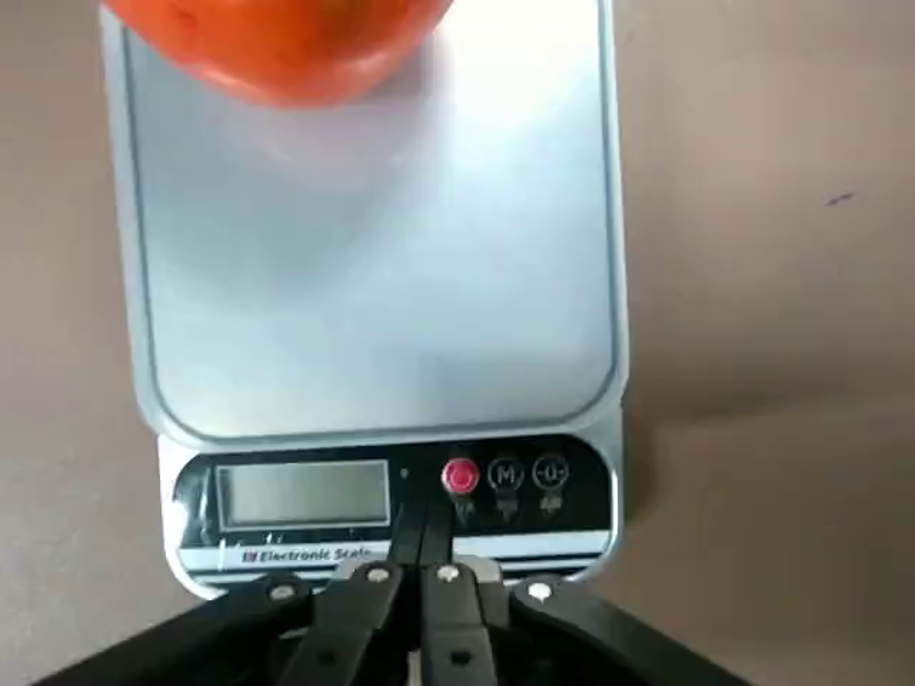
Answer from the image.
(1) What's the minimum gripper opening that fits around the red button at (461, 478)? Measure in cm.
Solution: 1.2
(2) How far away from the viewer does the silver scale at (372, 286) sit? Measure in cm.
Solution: 16.5
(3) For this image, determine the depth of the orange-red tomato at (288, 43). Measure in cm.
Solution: 10.8
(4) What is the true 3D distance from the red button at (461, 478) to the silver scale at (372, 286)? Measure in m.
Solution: 0.069
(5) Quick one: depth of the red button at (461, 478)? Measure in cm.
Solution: 18.3
